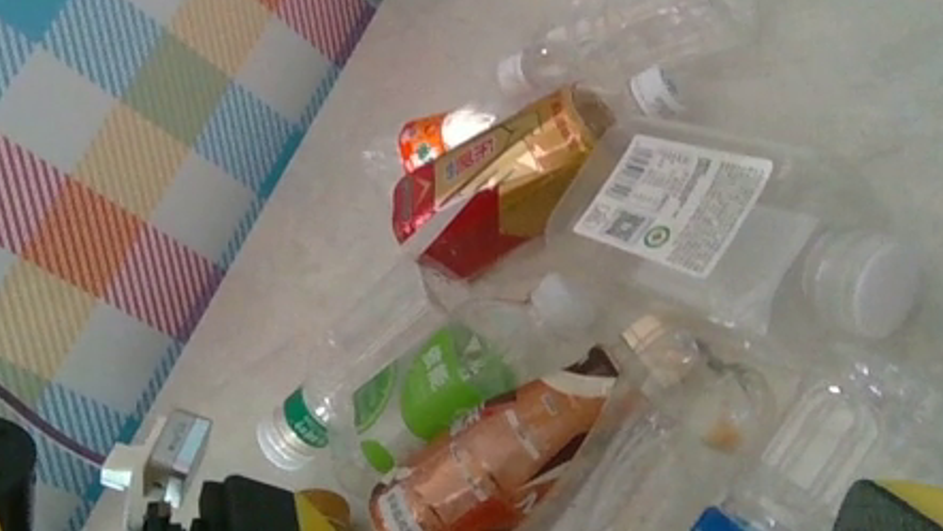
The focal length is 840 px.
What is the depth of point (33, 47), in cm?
76.2
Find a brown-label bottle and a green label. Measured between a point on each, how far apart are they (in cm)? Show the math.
Brown-label bottle: at (468, 489), depth ≈ 37.1 cm
Green label: at (301, 423), depth ≈ 51.7 cm
Gap in the image plane ≈ 9.2 cm
Depth gap = 51.7 - 37.1 = 14.6 cm
Total distance = √(gap in the image plane² + depth gap²) = √(9.2² + 14.6²) = 17.3 cm
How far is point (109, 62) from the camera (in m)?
0.803
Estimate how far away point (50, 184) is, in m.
0.777
